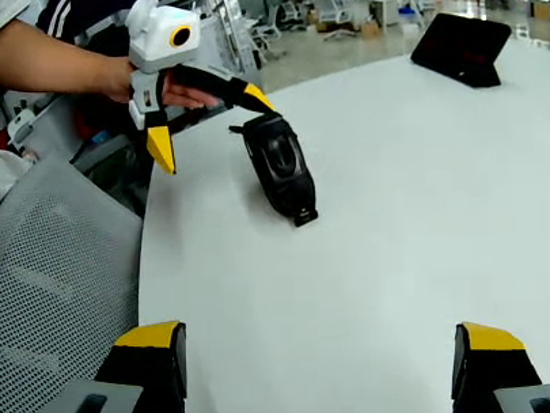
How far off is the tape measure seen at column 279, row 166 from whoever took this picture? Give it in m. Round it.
Approximately 0.26 metres.
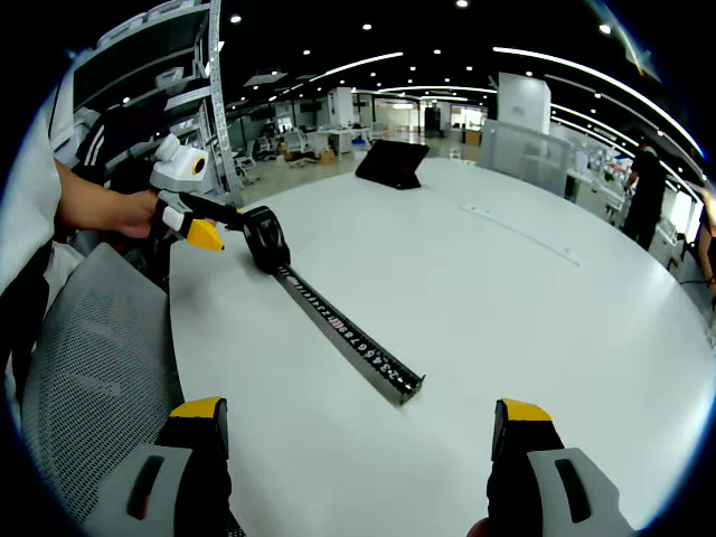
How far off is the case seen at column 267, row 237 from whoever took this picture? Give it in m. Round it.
Approximately 0.31 metres.
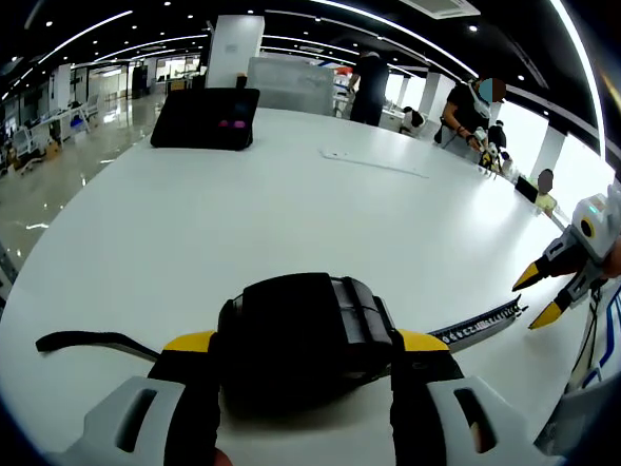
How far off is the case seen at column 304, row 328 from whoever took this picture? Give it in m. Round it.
Approximately 0.07 metres.
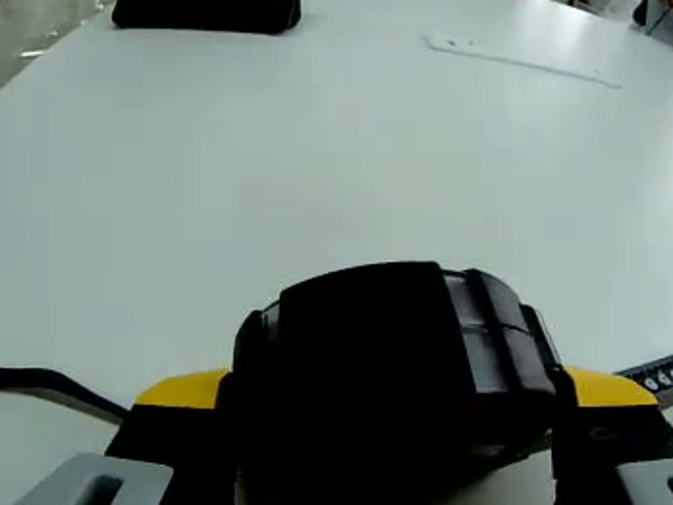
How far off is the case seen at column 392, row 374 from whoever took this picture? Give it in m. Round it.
Approximately 0.08 metres.
